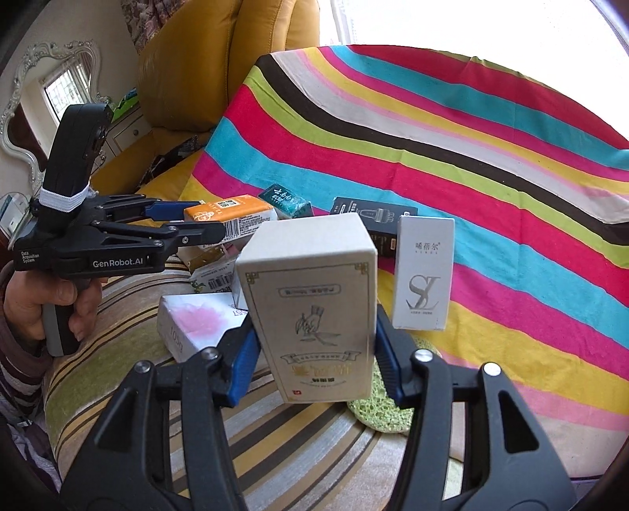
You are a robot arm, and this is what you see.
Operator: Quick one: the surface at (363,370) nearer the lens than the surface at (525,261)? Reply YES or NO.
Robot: YES.
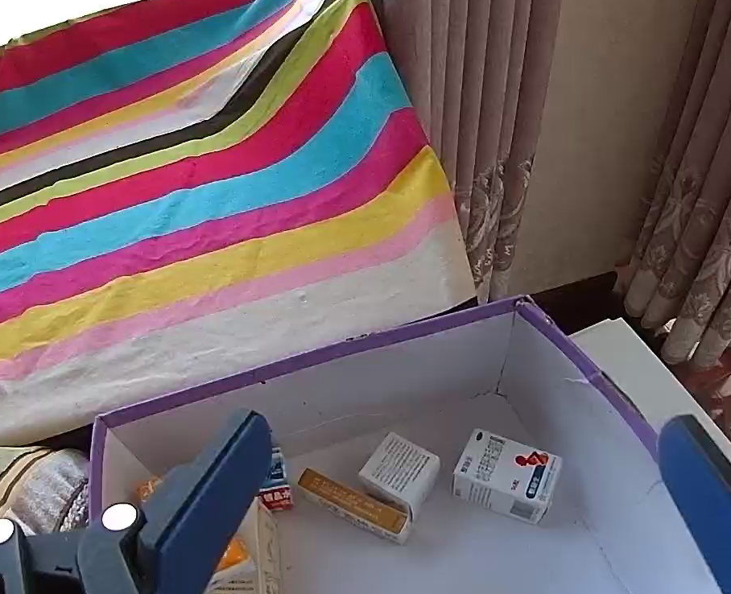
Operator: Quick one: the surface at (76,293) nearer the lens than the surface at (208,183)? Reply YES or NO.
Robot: YES.
